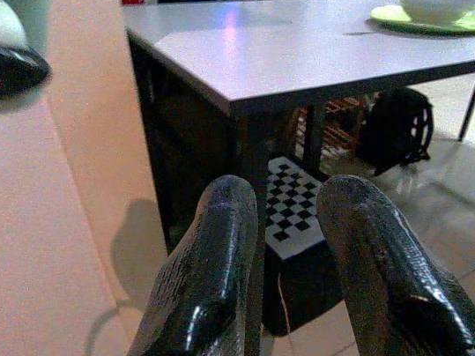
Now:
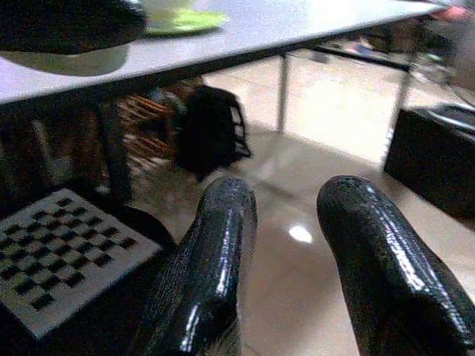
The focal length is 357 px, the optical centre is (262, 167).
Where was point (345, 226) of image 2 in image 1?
on the gripper
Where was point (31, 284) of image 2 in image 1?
[270, 221]
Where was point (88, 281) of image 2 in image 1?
[313, 229]
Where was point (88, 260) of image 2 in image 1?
[310, 214]
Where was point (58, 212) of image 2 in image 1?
[280, 173]
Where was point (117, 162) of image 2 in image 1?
[315, 143]
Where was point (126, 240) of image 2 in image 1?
hidden
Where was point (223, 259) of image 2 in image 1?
on the gripper
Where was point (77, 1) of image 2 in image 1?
moved
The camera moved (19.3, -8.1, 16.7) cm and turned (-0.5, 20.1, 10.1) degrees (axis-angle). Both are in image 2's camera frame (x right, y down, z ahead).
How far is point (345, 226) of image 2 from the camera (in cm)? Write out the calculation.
In image 1: it moves with the camera, so can't triangulate
Depth by eye ≈ 8.0 cm
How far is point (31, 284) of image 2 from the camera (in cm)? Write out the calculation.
In image 1: (270, 221)
Lens distortion: small
Corrected for the turn = (270, 221) rotated by (0.5, -20.1, -10.1) degrees = (151, 230)
Disparity in x = 151 − 31 = 120 px
Pixels from centre = 151 − 262 = -111 px
Depth = (focal length × move right − pixels from centre × move ahead) ÷ disparity = (357 × 19.3 − (-111) × 16.7) ÷ 120 = (6890.1 − (-1853.7)) ÷ 120 = 8743.8 ÷ 120 = 72.9 cm
